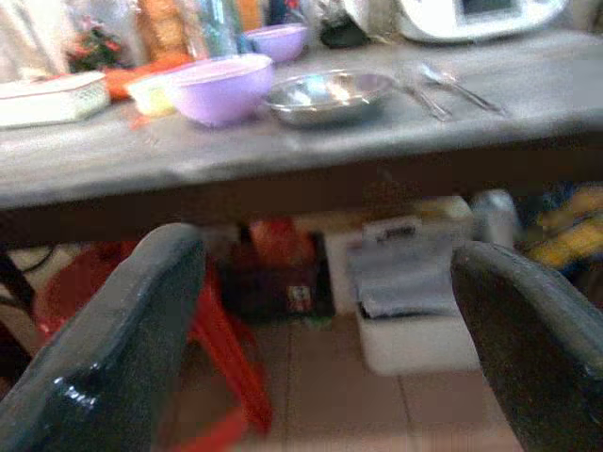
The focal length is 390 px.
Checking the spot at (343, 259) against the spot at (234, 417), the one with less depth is the spot at (234, 417).
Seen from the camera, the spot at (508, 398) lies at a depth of 3 in.
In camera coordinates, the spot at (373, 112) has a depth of 17 in.
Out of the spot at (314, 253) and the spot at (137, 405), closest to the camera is the spot at (137, 405).
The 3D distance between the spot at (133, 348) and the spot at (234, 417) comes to 33 in.
